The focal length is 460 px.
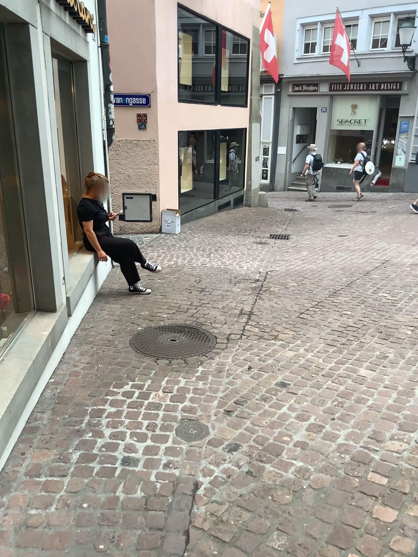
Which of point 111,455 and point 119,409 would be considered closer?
point 111,455

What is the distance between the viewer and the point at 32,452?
2.41 meters

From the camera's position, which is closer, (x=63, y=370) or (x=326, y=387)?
(x=326, y=387)

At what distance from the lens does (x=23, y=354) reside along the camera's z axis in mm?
2811

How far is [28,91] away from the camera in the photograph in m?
2.97

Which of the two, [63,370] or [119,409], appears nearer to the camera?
[119,409]

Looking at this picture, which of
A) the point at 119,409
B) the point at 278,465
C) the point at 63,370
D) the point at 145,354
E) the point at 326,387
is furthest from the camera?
the point at 145,354

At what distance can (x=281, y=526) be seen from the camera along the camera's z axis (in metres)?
1.95

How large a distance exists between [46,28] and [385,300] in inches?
152

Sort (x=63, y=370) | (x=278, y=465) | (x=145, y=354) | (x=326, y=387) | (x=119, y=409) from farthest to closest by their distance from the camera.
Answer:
(x=145, y=354) > (x=63, y=370) > (x=326, y=387) > (x=119, y=409) > (x=278, y=465)

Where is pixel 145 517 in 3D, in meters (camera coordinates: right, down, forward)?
(-0.27, 1.07, 2.02)

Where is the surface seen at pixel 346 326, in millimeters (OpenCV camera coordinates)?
(1225, 479, 4105)

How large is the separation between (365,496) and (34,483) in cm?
153

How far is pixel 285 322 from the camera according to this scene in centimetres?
430

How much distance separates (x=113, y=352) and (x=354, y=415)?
1897 mm

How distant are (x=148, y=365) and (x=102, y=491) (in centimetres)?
135

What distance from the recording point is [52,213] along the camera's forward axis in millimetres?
3264

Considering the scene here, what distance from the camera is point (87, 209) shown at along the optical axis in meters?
4.85

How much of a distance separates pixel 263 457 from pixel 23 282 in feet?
6.90

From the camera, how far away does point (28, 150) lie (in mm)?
3090

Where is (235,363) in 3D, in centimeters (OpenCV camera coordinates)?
(20, 69, 351)

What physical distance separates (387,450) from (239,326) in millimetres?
2039

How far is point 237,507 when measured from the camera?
2.07 metres
